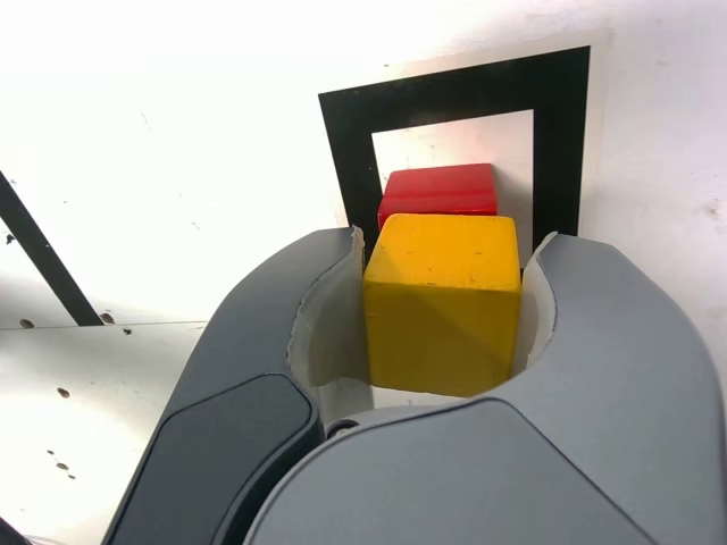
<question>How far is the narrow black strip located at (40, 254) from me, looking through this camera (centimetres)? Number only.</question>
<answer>24.7</answer>
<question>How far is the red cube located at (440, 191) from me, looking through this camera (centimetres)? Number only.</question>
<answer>15.7</answer>
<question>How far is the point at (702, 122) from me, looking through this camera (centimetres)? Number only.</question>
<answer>15.4</answer>
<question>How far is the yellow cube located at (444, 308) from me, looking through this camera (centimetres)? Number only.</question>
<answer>10.7</answer>
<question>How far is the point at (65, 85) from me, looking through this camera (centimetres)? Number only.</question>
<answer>18.8</answer>
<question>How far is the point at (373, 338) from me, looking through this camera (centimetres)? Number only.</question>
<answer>11.7</answer>
